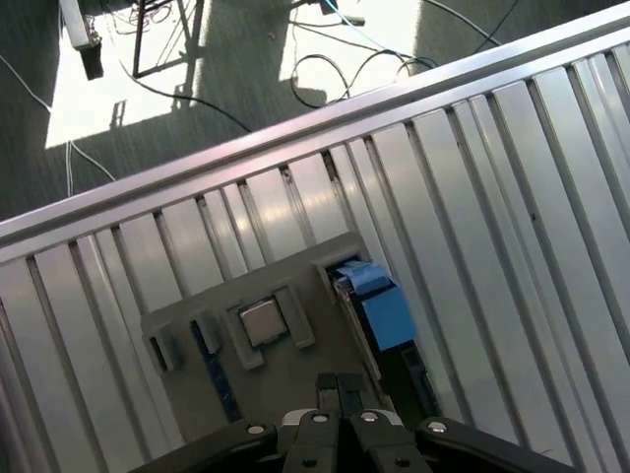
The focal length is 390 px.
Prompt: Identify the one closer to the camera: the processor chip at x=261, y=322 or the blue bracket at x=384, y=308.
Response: That would be the blue bracket.

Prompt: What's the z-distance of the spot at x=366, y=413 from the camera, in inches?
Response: The camera is 4.7 inches from the spot at x=366, y=413.

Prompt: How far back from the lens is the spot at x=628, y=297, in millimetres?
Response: Somewhere near 352 millimetres.

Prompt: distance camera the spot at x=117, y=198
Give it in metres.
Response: Roughly 0.345 metres.

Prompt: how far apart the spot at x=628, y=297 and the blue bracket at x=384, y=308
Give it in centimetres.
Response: About 30.2 centimetres, straight-line.

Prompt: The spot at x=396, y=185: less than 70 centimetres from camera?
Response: yes

